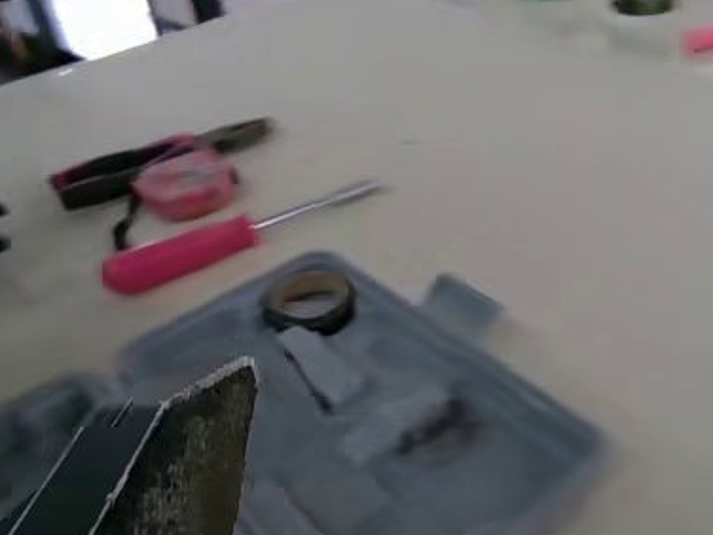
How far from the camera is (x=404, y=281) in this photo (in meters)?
0.383

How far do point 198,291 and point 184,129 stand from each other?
0.229 m

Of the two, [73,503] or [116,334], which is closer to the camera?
[73,503]

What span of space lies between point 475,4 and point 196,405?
777mm

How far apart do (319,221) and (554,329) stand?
0.565 ft

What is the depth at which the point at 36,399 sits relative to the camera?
32.4 centimetres

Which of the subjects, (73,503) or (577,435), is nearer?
(73,503)

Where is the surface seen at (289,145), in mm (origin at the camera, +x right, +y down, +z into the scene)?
(-47, -86, 547)

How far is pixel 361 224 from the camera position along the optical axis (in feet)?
1.444

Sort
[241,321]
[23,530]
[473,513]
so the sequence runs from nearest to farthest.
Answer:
1. [23,530]
2. [473,513]
3. [241,321]

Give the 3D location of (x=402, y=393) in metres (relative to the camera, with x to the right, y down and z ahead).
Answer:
(0.019, 0.051, 0.299)

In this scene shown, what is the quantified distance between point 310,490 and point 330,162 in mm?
295

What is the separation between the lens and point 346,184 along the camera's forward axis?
1.594 feet

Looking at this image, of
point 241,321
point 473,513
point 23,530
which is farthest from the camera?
point 241,321

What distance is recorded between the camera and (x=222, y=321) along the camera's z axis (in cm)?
35.9

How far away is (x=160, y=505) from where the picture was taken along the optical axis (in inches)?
2.75

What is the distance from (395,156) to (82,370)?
0.259m

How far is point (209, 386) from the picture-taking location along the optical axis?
8.5 centimetres

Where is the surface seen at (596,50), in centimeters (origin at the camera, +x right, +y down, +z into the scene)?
(20.5, -18.6, 63.5)

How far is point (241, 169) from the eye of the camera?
0.523m

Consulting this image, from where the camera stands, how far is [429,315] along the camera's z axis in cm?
33.5
